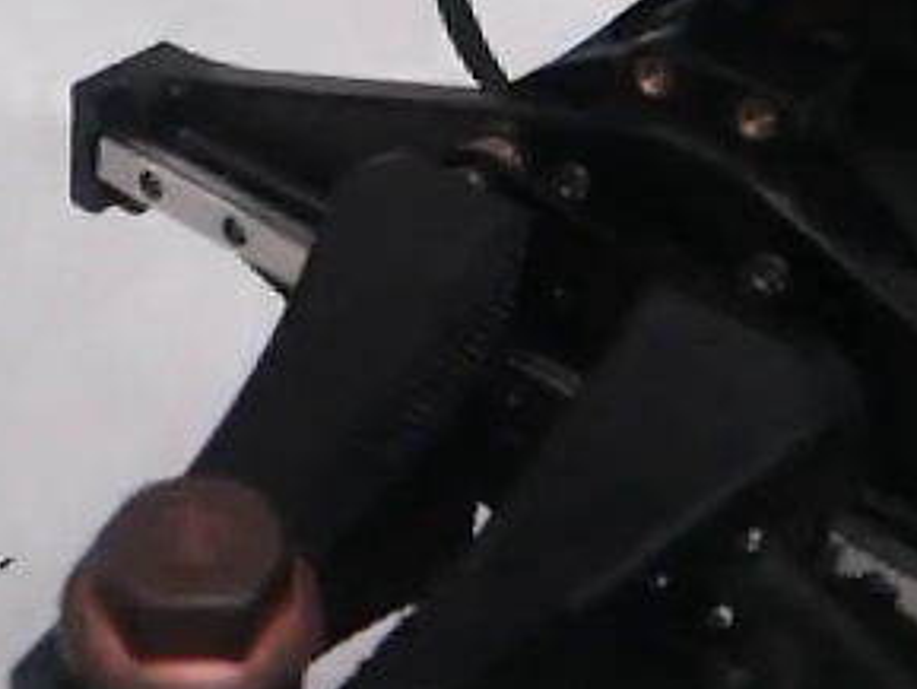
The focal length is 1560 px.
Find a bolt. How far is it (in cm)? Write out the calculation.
Pixel: (191, 563)
Opposite edges: (84, 568), (290, 568)
Span in pixels = 290 − 84 = 206 px
Physical span ≈ 1.5 cm
Distance from the camera = focal length × physical span / span in pixels = 1560 × 1.5 / 206 = 11.4 cm
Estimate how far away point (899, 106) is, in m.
0.18
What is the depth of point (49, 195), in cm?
40.8
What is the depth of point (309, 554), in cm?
14.2
